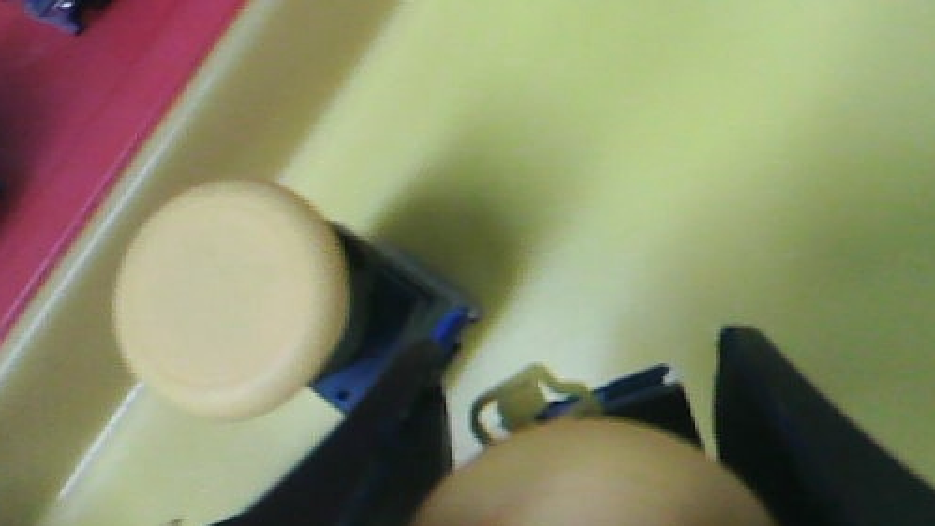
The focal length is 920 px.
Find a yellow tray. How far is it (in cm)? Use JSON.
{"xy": [684, 32], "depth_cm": 22.3}
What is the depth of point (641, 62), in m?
0.22
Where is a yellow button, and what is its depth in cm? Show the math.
Location: (231, 298)
Opposite edges: (165, 397), (299, 196)
Apparent size = √((299 - 165)² + (397 - 196)²) = 242 px
True size ≈ 3.7 cm
Depth = focal length × true size / apparent size = 920 × 3.7 / 242 = 14.1 cm
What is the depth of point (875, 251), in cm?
20.2
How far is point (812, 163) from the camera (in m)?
0.21
